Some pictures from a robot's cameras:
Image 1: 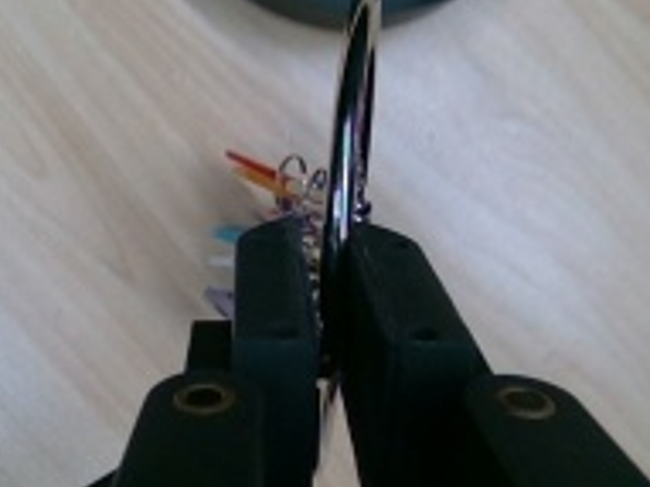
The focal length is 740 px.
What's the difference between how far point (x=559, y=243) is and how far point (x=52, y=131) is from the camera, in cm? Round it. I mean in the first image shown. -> 5 centimetres more distance.
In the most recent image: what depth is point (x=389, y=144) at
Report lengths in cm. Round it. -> Roughly 29 centimetres from the viewpoint.
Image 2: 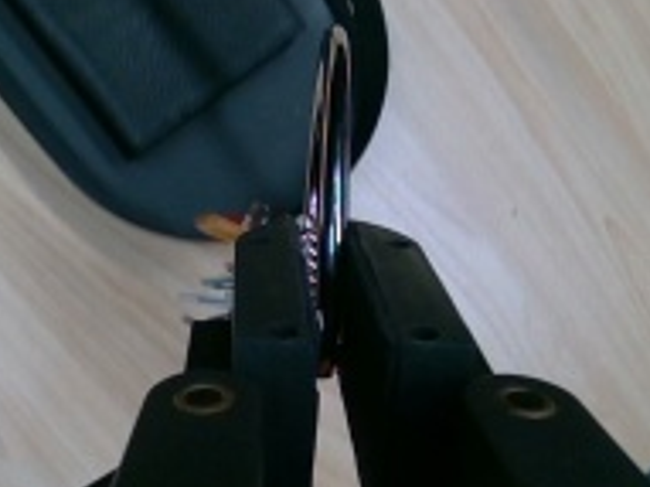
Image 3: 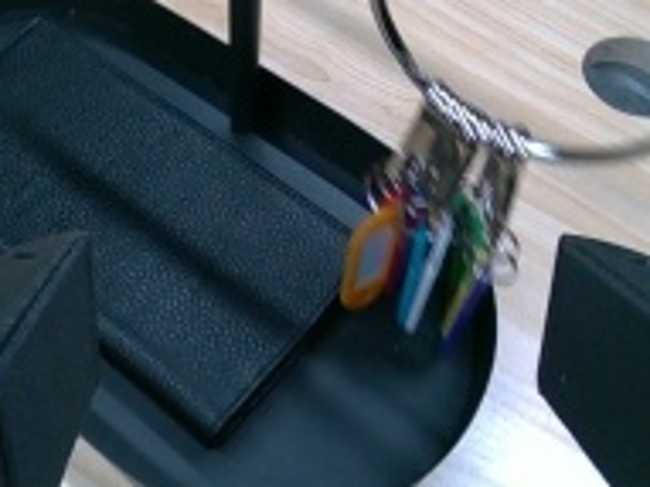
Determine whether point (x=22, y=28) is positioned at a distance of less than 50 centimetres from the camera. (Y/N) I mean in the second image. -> Y
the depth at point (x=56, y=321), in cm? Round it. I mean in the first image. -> 27 centimetres.
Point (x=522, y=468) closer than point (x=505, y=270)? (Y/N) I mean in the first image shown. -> Y
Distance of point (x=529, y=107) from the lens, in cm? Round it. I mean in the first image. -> 31 centimetres, roughly.
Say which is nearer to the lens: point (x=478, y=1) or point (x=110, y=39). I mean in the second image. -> I'd say point (x=110, y=39).
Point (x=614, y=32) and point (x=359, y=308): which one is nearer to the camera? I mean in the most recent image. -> It looks like point (x=359, y=308) is nearer.
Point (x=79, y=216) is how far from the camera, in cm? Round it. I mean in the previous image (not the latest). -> Approximately 31 centimetres.
